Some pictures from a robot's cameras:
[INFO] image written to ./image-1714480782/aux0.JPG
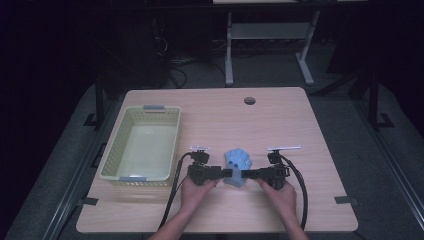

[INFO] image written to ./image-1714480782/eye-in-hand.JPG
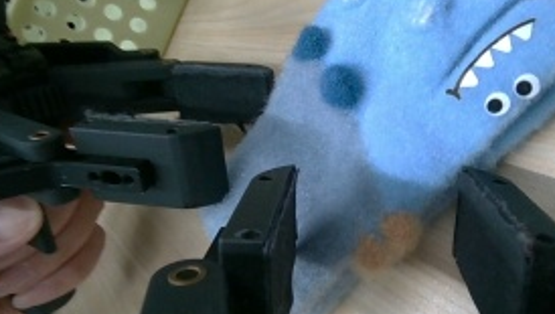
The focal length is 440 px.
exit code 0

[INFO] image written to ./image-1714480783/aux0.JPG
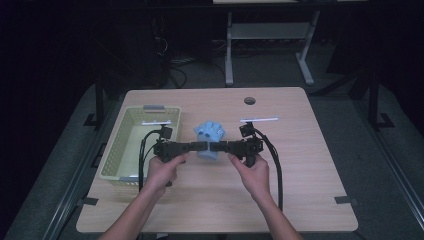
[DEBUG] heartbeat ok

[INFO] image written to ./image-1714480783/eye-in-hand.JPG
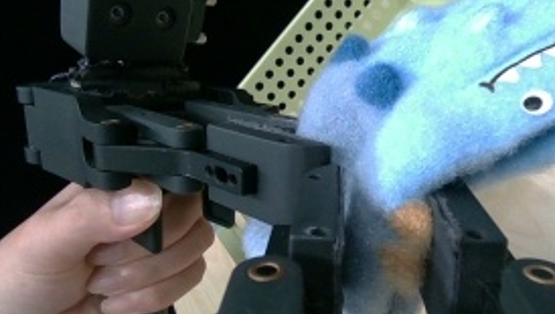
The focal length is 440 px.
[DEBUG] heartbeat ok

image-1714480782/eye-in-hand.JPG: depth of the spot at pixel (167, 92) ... 185 millimeters
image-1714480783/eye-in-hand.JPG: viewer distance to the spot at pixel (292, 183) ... 117 millimeters
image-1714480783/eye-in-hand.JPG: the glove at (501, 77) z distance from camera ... 82 millimeters
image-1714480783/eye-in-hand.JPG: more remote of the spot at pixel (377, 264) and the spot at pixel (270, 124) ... the spot at pixel (270, 124)
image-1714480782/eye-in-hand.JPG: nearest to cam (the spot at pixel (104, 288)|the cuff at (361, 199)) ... the cuff at (361, 199)
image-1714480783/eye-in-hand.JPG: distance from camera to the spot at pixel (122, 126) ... 145 millimeters
